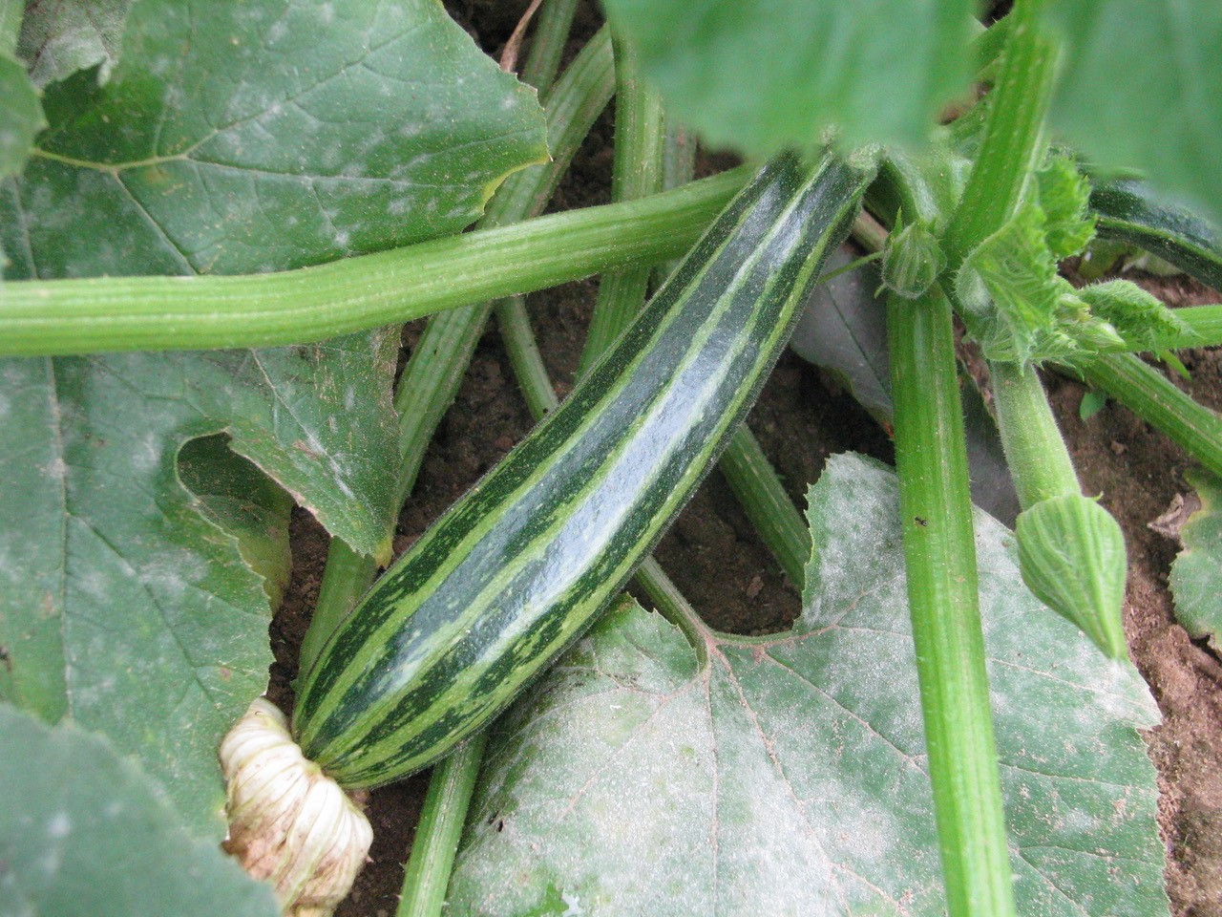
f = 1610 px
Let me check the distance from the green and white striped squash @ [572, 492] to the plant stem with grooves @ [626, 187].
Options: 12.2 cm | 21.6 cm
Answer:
12.2 cm
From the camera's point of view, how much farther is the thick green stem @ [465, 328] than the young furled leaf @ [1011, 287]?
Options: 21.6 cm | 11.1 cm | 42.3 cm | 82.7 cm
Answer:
11.1 cm
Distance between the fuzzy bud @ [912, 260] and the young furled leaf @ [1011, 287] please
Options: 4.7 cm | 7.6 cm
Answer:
4.7 cm
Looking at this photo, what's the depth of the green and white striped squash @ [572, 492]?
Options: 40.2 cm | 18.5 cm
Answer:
40.2 cm
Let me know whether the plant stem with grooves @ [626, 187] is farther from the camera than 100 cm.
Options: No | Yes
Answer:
No
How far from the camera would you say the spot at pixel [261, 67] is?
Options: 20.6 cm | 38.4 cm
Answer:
38.4 cm
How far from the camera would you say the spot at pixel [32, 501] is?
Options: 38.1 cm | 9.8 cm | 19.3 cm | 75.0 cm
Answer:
38.1 cm
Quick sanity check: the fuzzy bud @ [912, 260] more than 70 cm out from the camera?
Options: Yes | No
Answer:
No
